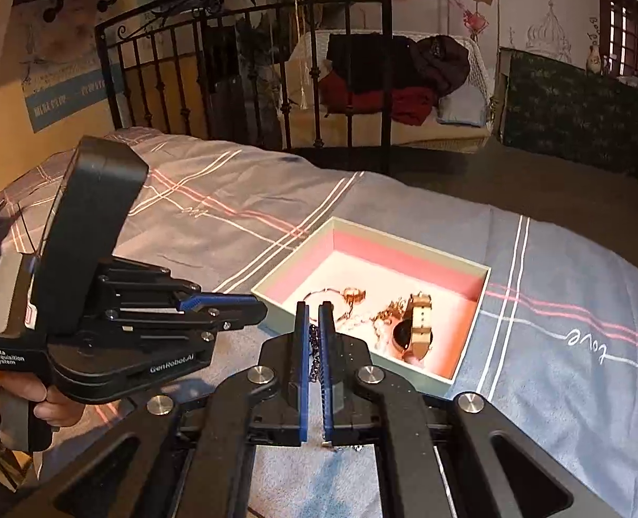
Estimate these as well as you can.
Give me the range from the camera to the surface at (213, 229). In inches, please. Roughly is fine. 19 in.
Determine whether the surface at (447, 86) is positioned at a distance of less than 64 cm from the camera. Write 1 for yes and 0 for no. 0
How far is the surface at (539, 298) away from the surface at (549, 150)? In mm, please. 2305 mm.
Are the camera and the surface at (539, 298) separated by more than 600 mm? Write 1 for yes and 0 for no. 0
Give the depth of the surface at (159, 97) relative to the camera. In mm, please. 1126 mm.
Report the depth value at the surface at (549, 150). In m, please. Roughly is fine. 1.88 m.
